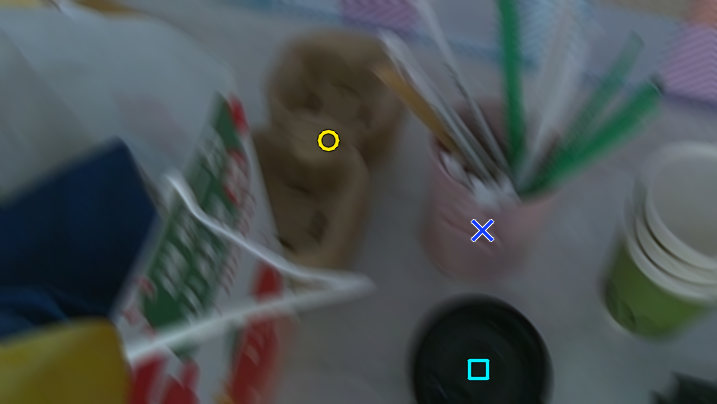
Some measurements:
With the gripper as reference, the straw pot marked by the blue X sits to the right.
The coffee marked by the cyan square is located 34.8 centimeters from the end effector's fingertips.
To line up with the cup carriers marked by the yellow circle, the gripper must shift left.
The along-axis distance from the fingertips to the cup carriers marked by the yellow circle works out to 33.7 centimeters.
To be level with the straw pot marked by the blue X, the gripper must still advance 27.7 centimeters.
